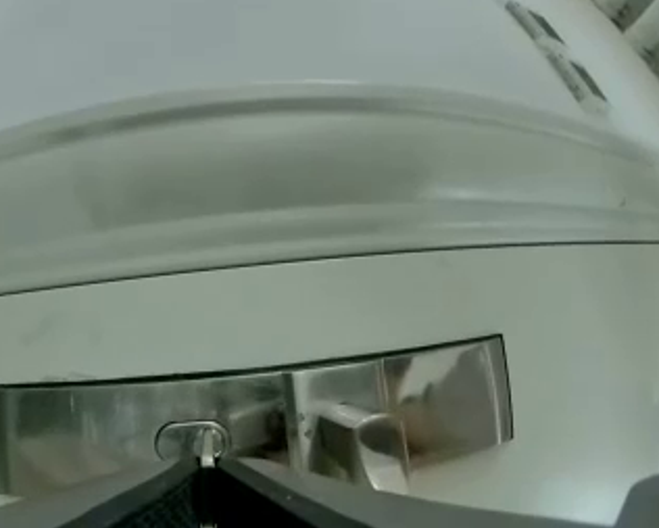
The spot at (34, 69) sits 15.7 cm from the camera.
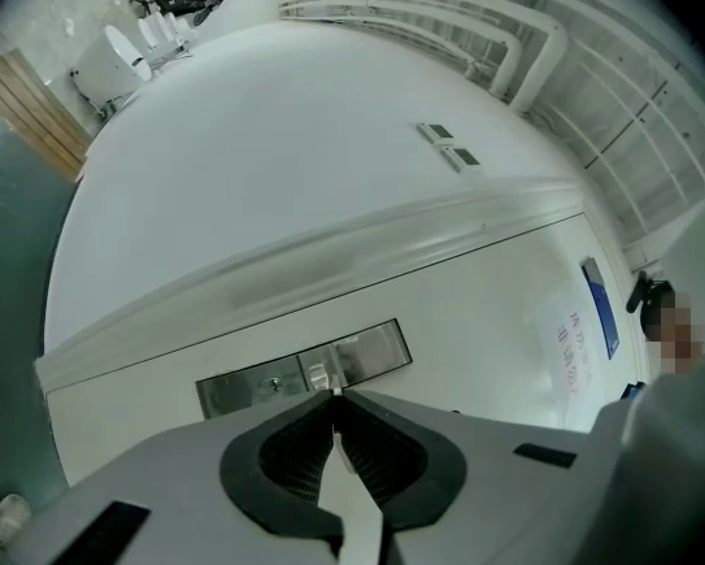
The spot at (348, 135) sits 41.5 cm from the camera.
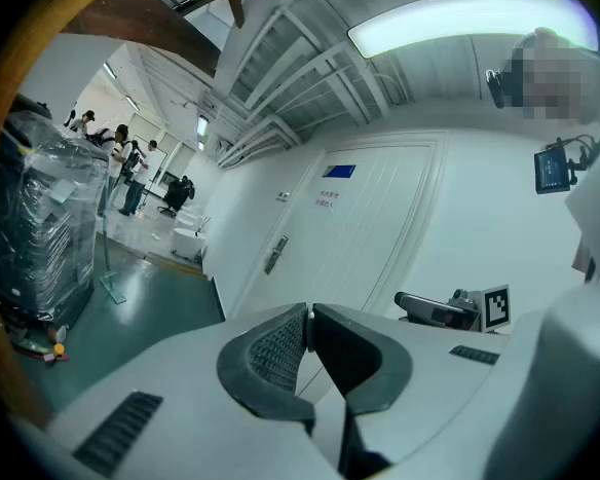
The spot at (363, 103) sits 90.0 cm from the camera.
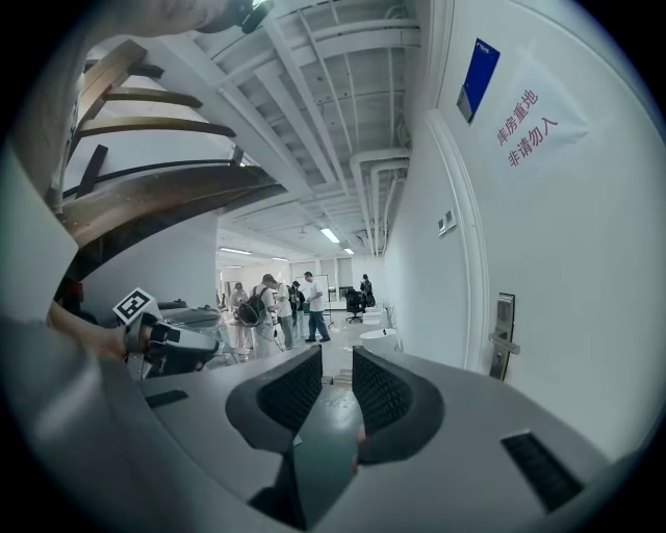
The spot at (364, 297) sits 476.8 cm from the camera.
